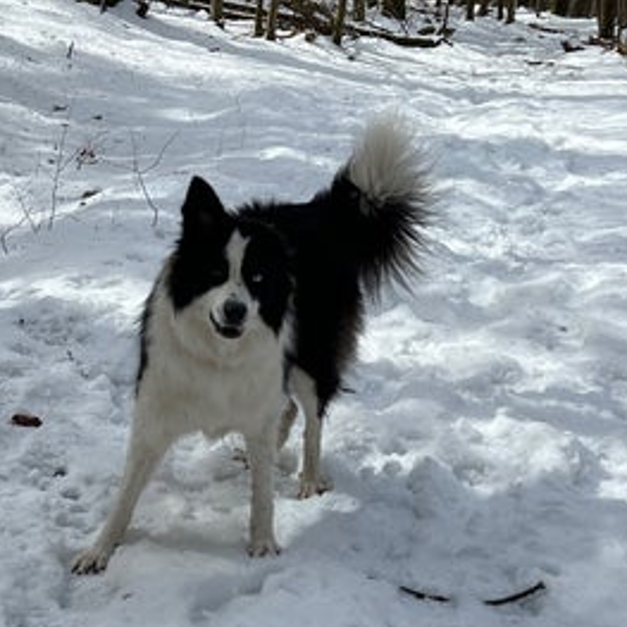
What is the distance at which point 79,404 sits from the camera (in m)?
5.04

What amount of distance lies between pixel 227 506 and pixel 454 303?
112 inches

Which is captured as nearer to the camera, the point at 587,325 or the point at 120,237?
the point at 587,325

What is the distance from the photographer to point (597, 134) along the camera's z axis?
1227cm

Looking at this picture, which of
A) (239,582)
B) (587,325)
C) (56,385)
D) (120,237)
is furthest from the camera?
(120,237)

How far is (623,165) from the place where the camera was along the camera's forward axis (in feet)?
34.3

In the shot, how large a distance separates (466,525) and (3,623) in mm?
1789

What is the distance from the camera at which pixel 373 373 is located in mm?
5766

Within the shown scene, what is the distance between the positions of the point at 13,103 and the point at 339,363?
9.35 meters

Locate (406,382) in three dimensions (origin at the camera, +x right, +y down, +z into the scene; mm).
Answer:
(476, 361, 5591)

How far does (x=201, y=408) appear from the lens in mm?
3870

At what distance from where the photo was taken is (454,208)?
9006 mm

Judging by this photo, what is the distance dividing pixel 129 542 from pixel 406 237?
2.00 metres

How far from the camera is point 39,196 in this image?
9.91 m

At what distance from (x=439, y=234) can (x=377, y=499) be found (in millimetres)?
4183

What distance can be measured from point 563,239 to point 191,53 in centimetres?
1006

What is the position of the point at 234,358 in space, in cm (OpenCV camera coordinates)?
(-28, 16, 381)

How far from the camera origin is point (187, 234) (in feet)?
12.6

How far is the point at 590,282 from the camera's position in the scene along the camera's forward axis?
22.8ft

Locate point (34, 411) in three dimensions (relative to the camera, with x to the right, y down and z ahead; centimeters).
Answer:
(-127, 45, 489)

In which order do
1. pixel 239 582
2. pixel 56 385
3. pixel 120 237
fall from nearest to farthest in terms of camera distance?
1. pixel 239 582
2. pixel 56 385
3. pixel 120 237

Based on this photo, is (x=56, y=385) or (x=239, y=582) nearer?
(x=239, y=582)
